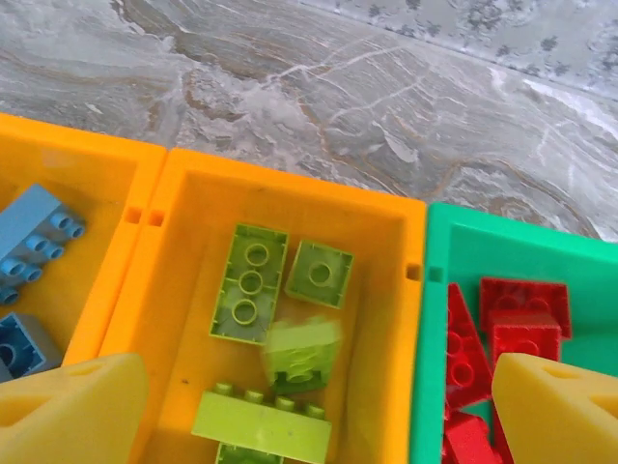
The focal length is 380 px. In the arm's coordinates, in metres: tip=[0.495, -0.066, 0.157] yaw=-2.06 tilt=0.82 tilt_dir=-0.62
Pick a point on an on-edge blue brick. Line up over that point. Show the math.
On-edge blue brick: pixel (37, 224)
Where the gripper would land: (290, 376)
Offset right in the picture: about -0.134 m
Offset up in the picture: about 0.071 m
Picture right, in the arm's axes = (cos(yaw), sin(yaw)) = (cos(-2.06), sin(-2.06)) = (-0.470, -0.883)
Picture up, in the arm's axes = (-sin(yaw), cos(yaw)) = (0.883, -0.470)
Move = offset right * picture right + offset up * picture up = -0.134 * (-0.470, -0.883) + 0.071 * (0.883, -0.470) = (0.126, 0.085) m
Target = tip + move = (0.495, -0.066) + (0.126, 0.085) = (0.621, 0.019) m
Length of the move = sqrt(0.126^2 + 0.085^2) = 0.152 m
Lined up before the move (within 0.02 m)? 0.152 >= 0.02, so no
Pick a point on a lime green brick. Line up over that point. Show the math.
Lime green brick: pixel (319, 277)
Where the gripper would land: (290, 376)
Offset right in the picture: about 0.015 m
Offset up in the picture: about 0.052 m
Picture right, in the arm's axes = (cos(yaw), sin(yaw)) = (cos(-2.06), sin(-2.06)) = (-0.470, -0.883)
Picture up, in the arm's axes = (-sin(yaw), cos(yaw)) = (0.883, -0.470)
Move = offset right * picture right + offset up * picture up = 0.015 * (-0.470, -0.883) + 0.052 * (0.883, -0.470) = (0.039, -0.038) m
Target = tip + move = (0.495, -0.066) + (0.039, -0.038) = (0.534, -0.104) m
Length of the move = sqrt(0.039^2 + (-0.038)^2) = 0.054 m
Lined up before the move (within 0.02 m)? 0.054 >= 0.02, so no
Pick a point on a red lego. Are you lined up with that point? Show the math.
Red lego: pixel (500, 294)
Where the gripper would land: (290, 376)
Offset right in the picture: about 0.121 m
Offset up in the picture: about 0.045 m
Picture right, in the arm's axes = (cos(yaw), sin(yaw)) = (cos(-2.06), sin(-2.06)) = (-0.470, -0.883)
Picture up, in the arm's axes = (-sin(yaw), cos(yaw)) = (0.883, -0.470)
Move = offset right * picture right + offset up * picture up = 0.121 * (-0.470, -0.883) + 0.045 * (0.883, -0.470) = (-0.017, -0.128) m
Target = tip + move = (0.495, -0.066) + (-0.017, -0.128) = (0.478, -0.194) m
Length of the move = sqrt((-0.017)^2 + (-0.128)^2) = 0.129 m
Lined up (within 0.02 m)? 0.129 >= 0.02, so no
